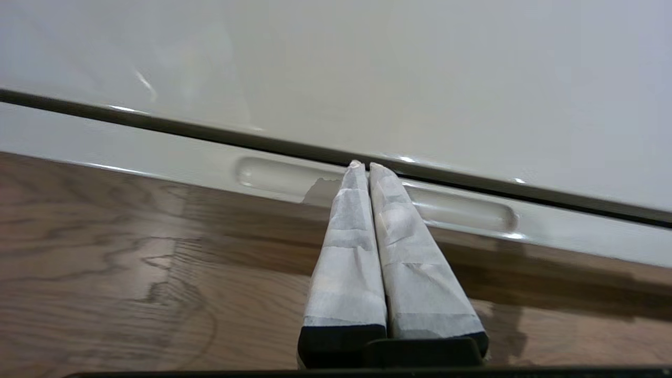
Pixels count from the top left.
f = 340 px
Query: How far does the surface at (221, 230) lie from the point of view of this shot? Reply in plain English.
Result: Maybe 28.3 in.
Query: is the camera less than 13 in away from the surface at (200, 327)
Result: no
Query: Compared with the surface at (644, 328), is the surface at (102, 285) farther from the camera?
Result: no
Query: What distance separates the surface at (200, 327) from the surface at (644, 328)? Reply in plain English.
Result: Somewhere around 40.7 in.
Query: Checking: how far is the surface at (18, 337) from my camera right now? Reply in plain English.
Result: Roughly 24.5 in from the viewpoint.
